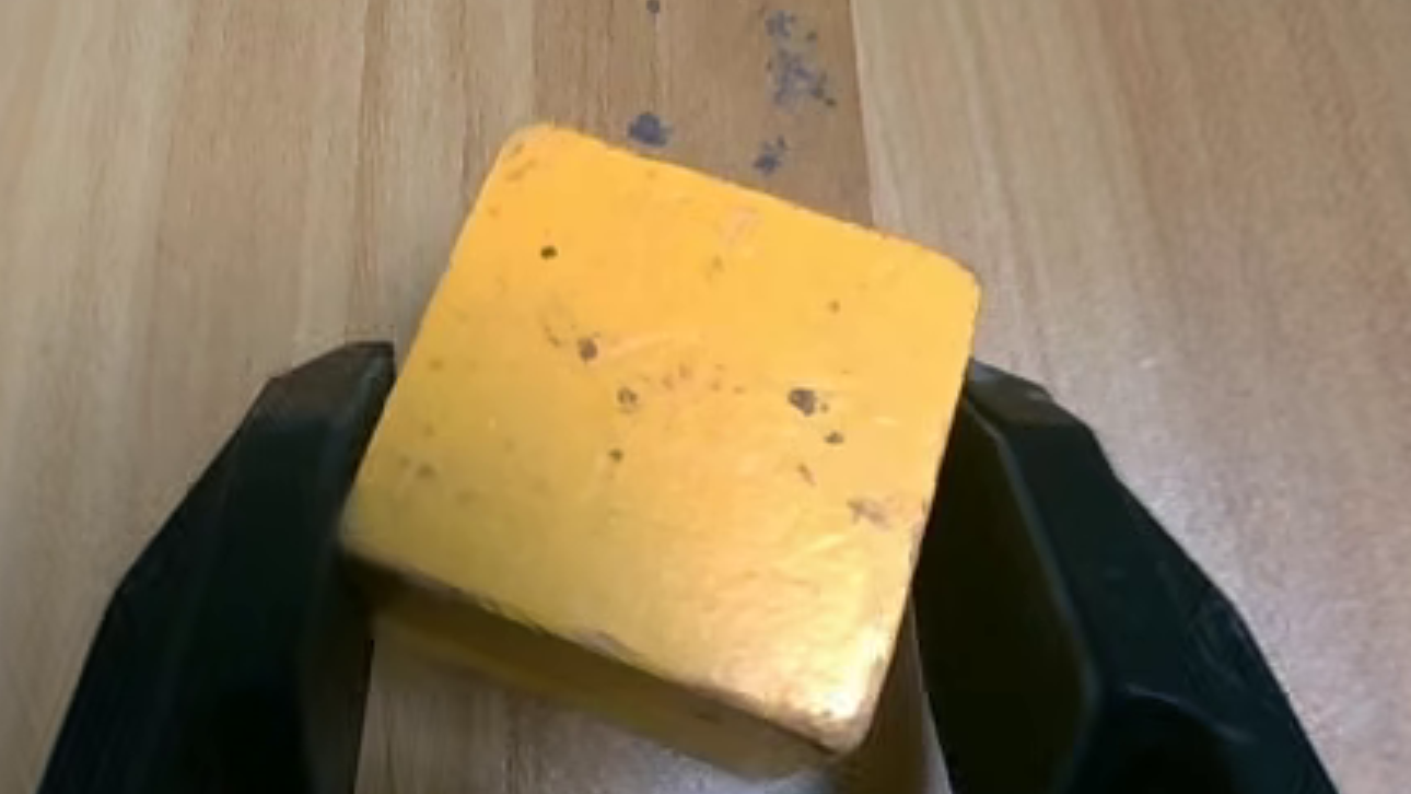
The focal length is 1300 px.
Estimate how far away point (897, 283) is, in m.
0.093
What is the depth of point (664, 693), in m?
0.087
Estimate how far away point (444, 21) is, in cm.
15.4
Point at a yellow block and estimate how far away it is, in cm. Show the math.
Position in the image: (644, 480)
Opposite edges: (404, 365), (918, 536)
Size in pixels = sqrt((918 - 404)^2 + (536 - 365)^2) = 542 px
Actual size ≈ 3.7 cm
Depth = focal length * actual size / size in pixels = 1300 * 3.7 / 542 = 8.9 cm
